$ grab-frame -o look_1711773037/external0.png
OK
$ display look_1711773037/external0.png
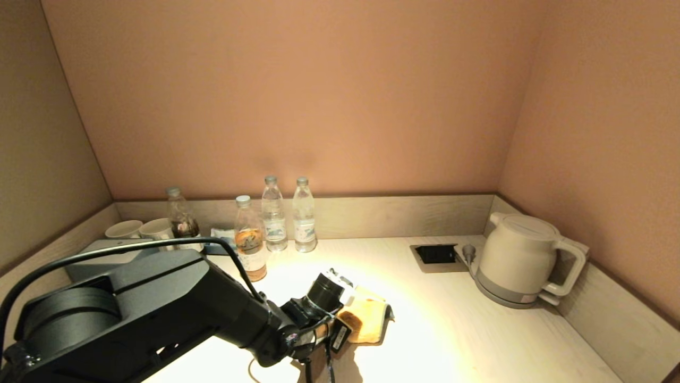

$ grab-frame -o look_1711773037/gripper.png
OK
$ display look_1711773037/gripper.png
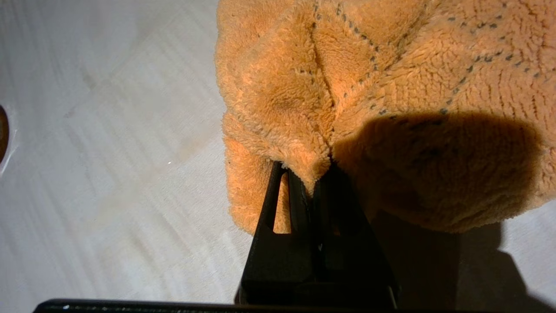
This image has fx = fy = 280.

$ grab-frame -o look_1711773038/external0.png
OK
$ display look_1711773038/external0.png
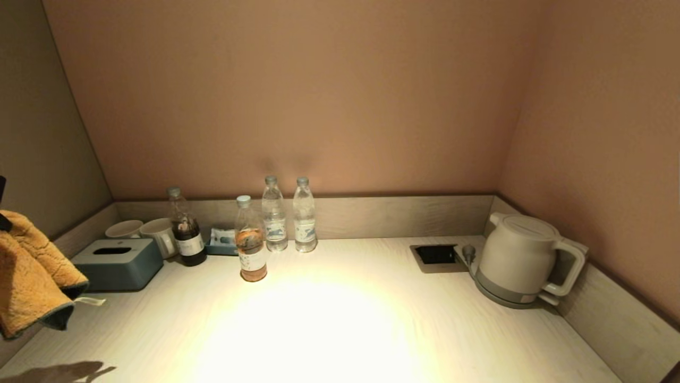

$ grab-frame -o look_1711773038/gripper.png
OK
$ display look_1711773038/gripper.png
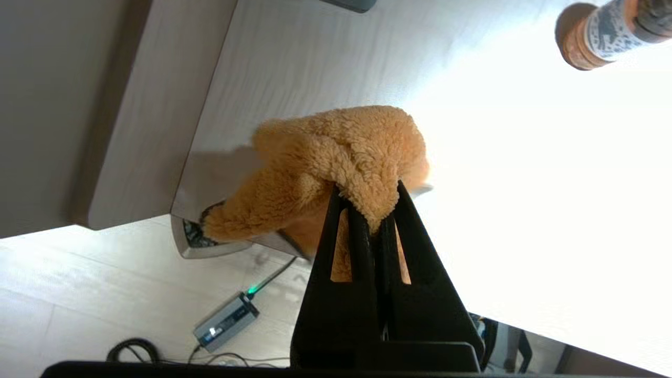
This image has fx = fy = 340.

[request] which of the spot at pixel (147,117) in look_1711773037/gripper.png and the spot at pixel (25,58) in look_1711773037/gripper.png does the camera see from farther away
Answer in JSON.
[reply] {"estimate": "spot at pixel (25,58) in look_1711773037/gripper.png"}
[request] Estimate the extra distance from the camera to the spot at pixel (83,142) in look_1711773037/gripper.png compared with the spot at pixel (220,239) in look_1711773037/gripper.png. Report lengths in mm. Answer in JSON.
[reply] {"estimate_mm": 37}
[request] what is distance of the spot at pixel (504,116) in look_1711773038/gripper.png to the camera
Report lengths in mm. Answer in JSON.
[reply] {"estimate_mm": 437}
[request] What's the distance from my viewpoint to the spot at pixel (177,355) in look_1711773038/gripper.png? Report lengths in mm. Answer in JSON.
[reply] {"estimate_mm": 1231}
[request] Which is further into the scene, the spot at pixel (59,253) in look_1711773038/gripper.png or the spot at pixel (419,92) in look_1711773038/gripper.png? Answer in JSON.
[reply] {"estimate": "spot at pixel (59,253) in look_1711773038/gripper.png"}
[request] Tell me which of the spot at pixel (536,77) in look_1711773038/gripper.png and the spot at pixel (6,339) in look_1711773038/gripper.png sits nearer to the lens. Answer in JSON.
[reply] {"estimate": "spot at pixel (536,77) in look_1711773038/gripper.png"}
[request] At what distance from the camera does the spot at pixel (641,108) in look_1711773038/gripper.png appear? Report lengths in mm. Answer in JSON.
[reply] {"estimate_mm": 442}
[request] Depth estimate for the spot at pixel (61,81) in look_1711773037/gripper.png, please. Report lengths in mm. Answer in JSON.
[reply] {"estimate_mm": 202}
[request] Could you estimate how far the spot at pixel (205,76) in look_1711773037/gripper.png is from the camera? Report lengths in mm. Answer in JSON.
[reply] {"estimate_mm": 167}
